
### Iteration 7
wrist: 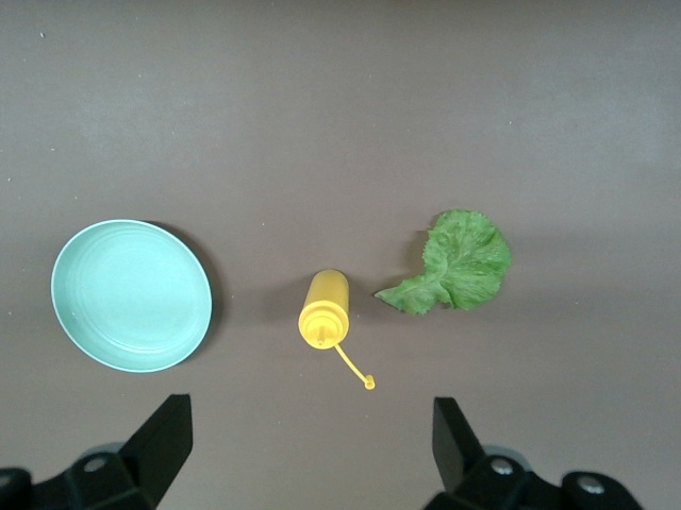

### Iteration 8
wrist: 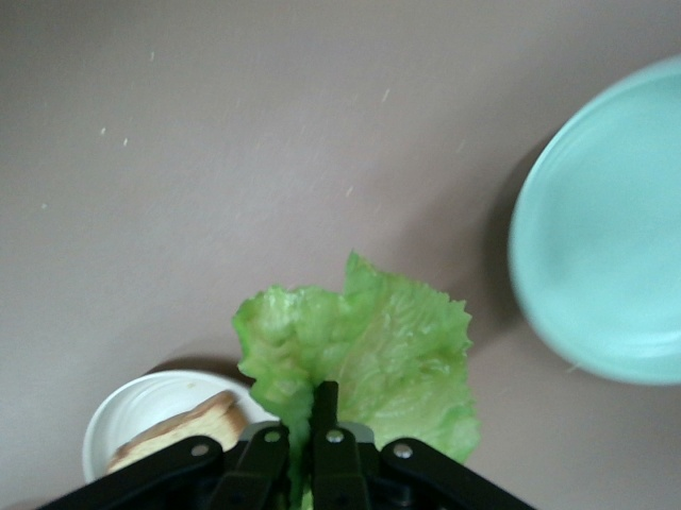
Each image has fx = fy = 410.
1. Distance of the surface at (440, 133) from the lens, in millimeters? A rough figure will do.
about 277 mm
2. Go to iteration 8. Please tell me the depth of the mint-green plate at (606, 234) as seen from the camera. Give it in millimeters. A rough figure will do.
about 272 mm
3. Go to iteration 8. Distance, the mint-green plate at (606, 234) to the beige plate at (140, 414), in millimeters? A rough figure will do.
about 387 mm
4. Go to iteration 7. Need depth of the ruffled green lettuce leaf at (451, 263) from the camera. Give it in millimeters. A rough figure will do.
about 500 mm
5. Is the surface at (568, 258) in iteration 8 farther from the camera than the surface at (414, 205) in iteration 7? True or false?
false
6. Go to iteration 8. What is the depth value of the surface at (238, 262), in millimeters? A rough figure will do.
about 320 mm
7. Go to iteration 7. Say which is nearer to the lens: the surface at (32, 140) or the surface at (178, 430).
the surface at (178, 430)
